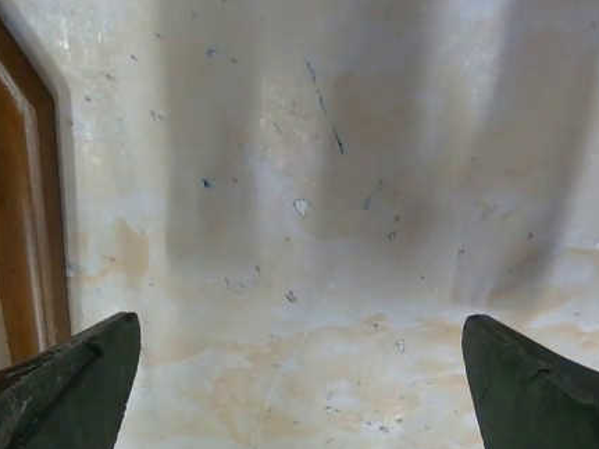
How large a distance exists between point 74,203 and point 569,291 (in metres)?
0.143

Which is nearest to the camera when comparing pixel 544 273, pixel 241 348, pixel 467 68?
pixel 467 68

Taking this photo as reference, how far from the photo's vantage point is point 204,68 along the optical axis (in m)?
0.132

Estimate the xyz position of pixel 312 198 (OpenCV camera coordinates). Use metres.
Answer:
(0.003, -0.007, 0.146)

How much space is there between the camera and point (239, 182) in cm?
14.7

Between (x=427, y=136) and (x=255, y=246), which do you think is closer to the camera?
(x=427, y=136)

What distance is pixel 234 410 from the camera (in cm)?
20.0

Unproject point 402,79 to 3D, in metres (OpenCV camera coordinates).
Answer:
(0.023, -0.033, 0.125)

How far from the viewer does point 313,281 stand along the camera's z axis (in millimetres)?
160

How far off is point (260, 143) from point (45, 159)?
58mm

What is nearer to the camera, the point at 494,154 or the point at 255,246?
the point at 494,154

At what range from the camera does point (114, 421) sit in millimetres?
131

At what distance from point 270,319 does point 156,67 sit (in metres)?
0.082

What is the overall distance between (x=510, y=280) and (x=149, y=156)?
10.4cm

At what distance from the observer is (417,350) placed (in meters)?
0.168

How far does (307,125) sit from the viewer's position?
13.5 centimetres

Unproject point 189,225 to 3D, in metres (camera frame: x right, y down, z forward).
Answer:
(-0.031, 0.001, 0.157)

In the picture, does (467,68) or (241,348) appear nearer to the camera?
(467,68)

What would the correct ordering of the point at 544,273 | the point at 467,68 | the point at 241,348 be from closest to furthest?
the point at 467,68 → the point at 544,273 → the point at 241,348

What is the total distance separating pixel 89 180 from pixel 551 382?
127 mm

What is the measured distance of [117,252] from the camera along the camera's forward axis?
0.167 meters

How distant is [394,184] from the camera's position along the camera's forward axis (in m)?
0.139

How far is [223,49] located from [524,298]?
0.342 ft
